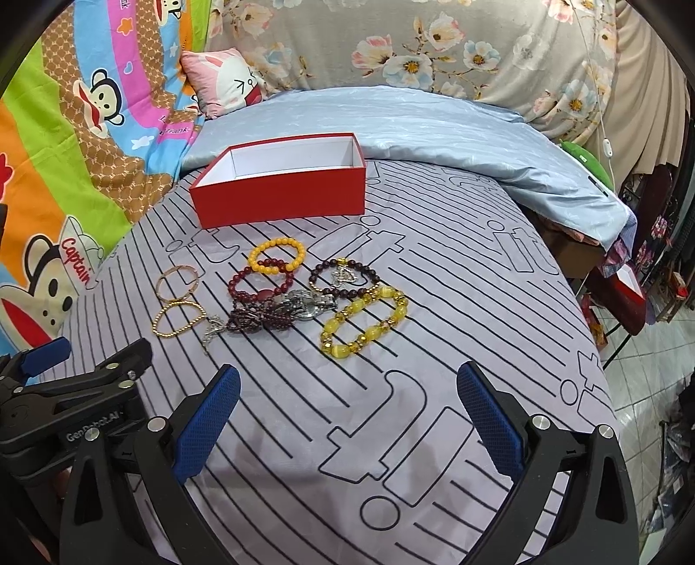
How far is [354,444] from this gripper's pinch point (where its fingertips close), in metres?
0.07

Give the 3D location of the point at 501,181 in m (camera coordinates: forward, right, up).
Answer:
(0.463, 0.319, 0.233)

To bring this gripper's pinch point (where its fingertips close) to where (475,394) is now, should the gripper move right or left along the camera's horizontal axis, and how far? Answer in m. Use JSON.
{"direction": "right", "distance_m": 0.049}

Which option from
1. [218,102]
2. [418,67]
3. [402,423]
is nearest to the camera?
[402,423]

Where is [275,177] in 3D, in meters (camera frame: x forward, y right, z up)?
(0.285, -0.085, 0.134)

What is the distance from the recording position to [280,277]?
0.27 meters

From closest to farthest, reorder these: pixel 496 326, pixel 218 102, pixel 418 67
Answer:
pixel 496 326, pixel 218 102, pixel 418 67

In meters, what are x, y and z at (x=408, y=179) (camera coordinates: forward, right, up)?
(0.409, 0.097, 0.186)

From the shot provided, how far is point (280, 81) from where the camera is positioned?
0.93 meters

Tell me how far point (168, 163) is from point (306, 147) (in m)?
0.33

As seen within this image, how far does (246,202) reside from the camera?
0.31 m

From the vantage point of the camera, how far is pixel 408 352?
0.679ft

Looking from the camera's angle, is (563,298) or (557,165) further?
(557,165)

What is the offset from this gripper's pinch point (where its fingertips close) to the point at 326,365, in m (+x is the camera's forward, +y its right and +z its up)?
(0.072, -0.018, -0.020)

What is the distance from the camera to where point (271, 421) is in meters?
0.17

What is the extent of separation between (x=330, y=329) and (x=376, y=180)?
29.0 centimetres

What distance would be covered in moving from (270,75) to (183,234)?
1087 mm

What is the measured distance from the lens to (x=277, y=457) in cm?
15.1

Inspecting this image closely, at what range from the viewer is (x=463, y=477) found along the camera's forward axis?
0.449 feet

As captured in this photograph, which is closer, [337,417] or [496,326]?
[337,417]

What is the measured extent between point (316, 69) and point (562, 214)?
3.670 ft

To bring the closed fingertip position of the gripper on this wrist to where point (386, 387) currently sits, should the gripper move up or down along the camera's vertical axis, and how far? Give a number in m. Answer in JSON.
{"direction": "down", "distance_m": 0.033}

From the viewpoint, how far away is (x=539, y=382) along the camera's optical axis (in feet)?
0.58

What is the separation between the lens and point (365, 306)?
0.24 metres

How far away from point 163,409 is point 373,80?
4.307 ft

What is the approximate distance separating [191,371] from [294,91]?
1255 millimetres

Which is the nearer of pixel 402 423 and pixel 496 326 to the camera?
pixel 402 423
